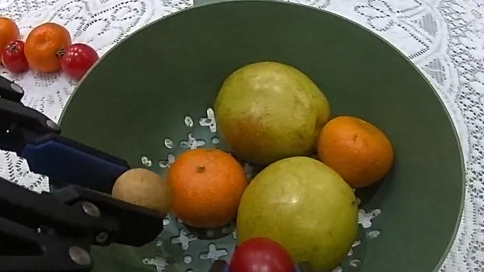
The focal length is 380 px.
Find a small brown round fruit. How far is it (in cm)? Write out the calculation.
Location: (141, 189)
Endpoints: (116, 179), (170, 197)
Span in the image = √((170 − 116)² + (197 − 179)²) = 57 px
Physical span ≈ 2.6 cm
Depth = focal length × physical span / span in the image = 380 × 2.6 / 57 = 17.3 cm
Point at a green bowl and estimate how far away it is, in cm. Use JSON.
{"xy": [127, 91], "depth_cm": 20.8}
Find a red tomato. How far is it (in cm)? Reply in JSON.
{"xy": [262, 270], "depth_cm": 14.1}
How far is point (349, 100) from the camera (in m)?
0.227
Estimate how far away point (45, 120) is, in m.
0.143
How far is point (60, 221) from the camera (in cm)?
9.9
